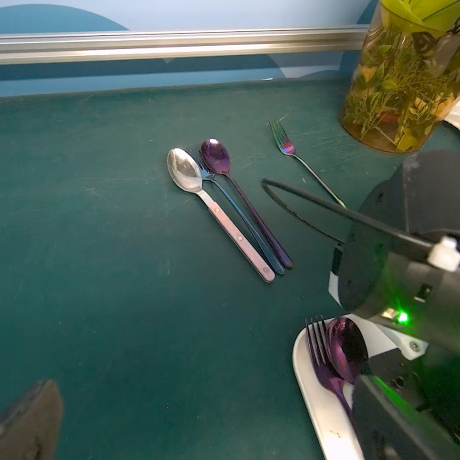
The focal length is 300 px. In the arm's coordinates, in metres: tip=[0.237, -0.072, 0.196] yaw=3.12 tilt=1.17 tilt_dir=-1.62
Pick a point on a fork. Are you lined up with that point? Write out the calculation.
Fork: at (283, 141)
Where the gripper would land if it went straight down: (192, 439)
Error right in the picture ~ 0.126 m
Error up in the picture ~ 0.341 m
Picture right, in the arm's axes = (cos(yaw), sin(yaw)) = (cos(3.12), sin(3.12)) = (-1.000, 0.022)
Picture up, in the arm's axes = (-sin(yaw), cos(yaw)) = (-0.022, -1.000)
Move = error right * picture right + error up * picture up = 0.126 * (-1.000, 0.022) + 0.341 * (-0.022, -1.000) = (-0.134, -0.338) m
New position = tip + move = (0.237, -0.072) + (-0.134, -0.338) = (0.103, -0.410) m
Length of the move = sqrt((-0.134)**2 + (-0.338)**2) = 0.364 m
Lined up (within 0.02 m)? 0.364 >= 0.02, so no
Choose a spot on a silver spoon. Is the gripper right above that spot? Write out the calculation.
Silver spoon: at (183, 168)
Where the gripper would land if it went straight down: (192, 439)
Error right in the picture ~ -0.021 m
Error up in the picture ~ 0.262 m
Picture right, in the arm's axes = (cos(yaw), sin(yaw)) = (cos(3.12), sin(3.12)) = (-1.000, 0.022)
Picture up, in the arm's axes = (-sin(yaw), cos(yaw)) = (-0.022, -1.000)
Move = error right * picture right + error up * picture up = -0.021 * (-1.000, 0.022) + 0.262 * (-0.022, -1.000) = (0.015, -0.262) m
New position = tip + move = (0.237, -0.072) + (0.015, -0.262) = (0.252, -0.334) m
Length of the move = sqrt(0.015**2 + (-0.262)**2) = 0.262 m
Lined up (within 0.02 m)? 0.262 >= 0.02, so no
